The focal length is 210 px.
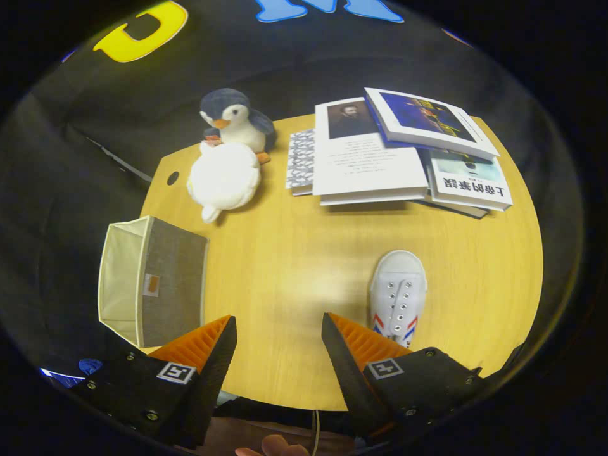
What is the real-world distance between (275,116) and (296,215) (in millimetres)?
411

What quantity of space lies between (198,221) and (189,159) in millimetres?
319

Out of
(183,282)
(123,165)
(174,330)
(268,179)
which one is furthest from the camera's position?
(123,165)

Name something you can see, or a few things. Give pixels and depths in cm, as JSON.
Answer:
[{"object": "plush penguin", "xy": [235, 117], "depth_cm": 33.6}, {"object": "storage box", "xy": [152, 282], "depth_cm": 27.2}, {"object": "white plush toy", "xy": [223, 177], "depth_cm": 36.4}, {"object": "round wooden table", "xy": [297, 266], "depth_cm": 37.0}]

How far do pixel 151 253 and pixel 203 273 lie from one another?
0.154m

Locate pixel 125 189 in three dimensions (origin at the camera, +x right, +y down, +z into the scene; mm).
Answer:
(-903, -248, 755)

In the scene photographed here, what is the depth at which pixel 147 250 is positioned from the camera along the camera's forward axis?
0.276 metres

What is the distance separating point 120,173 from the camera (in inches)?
28.10

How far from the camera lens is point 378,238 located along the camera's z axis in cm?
34.9

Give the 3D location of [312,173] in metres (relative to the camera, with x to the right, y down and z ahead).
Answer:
(0.018, -0.115, 0.376)

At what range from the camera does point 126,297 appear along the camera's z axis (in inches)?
13.64

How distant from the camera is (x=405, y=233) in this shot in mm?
338

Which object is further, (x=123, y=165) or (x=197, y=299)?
(x=123, y=165)

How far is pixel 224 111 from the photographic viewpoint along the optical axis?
31.5cm

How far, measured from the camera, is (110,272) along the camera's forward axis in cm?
32.1

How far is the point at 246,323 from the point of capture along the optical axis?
13.83 inches

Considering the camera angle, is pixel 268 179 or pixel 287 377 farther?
pixel 268 179

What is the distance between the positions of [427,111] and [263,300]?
0.499m
